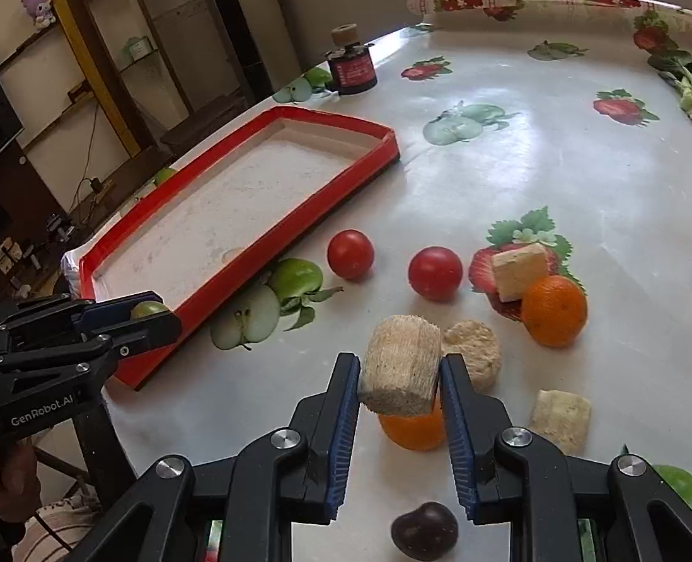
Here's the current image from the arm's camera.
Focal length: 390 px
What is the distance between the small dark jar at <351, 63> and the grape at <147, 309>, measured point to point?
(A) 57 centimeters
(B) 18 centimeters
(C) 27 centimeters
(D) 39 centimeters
(D)
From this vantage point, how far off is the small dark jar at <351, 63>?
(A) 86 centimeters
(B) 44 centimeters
(B)
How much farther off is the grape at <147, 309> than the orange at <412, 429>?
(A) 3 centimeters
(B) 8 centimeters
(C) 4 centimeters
(C)
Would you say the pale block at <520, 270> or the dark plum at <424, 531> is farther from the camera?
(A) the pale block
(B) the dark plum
(A)
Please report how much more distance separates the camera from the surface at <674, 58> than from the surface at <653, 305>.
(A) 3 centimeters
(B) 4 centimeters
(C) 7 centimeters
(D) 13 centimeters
(D)
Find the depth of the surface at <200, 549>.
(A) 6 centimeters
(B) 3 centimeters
(A)
